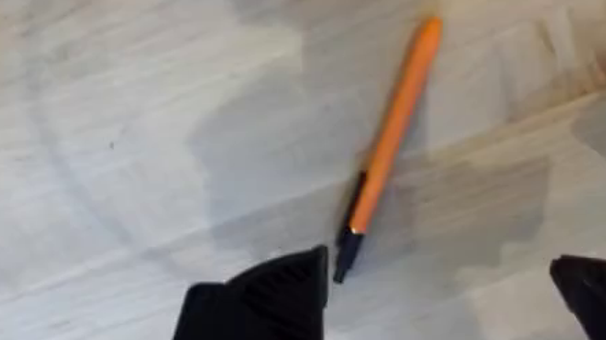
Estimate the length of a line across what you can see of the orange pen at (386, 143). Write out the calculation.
Physical size ~ 14.3 cm
Opposite edges: (333, 279), (436, 18)
Size in the image = sqrt((436 - 333)**2 + (279 - 18)**2) = 281 px
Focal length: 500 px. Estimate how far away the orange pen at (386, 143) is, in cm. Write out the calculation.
Distance from the camera = focal length * physical size / size in the image = 500 * 14.3 / 281 = 25.4 cm
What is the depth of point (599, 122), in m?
0.271
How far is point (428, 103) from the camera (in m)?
0.260
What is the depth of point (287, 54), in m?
0.246
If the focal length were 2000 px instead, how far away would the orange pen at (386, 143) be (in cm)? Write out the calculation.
Distance from the camera = focal length * physical size / size in the image = 2000 * 14.3 / 281 = 101.8 cm
